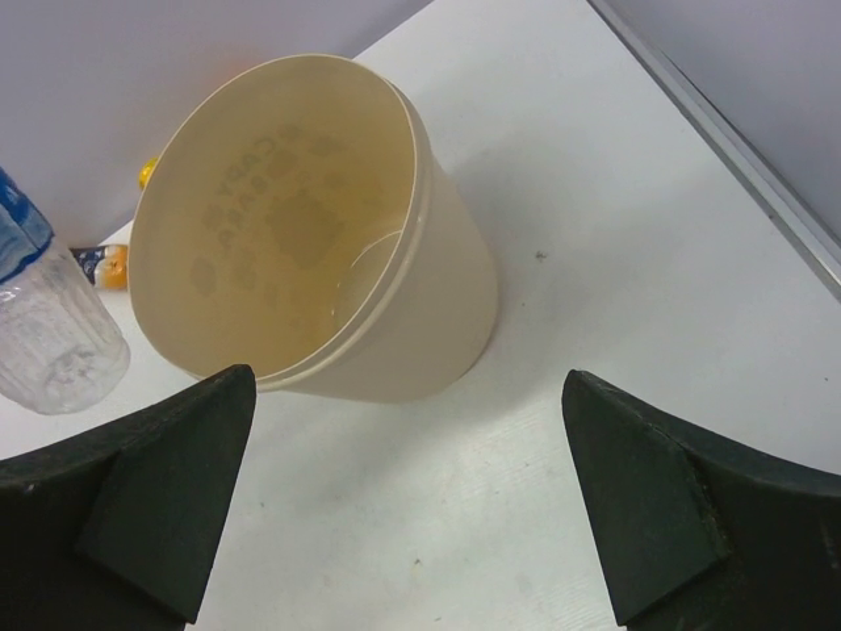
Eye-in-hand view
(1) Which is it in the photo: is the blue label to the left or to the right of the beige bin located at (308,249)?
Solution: left
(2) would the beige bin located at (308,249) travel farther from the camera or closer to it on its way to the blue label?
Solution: closer
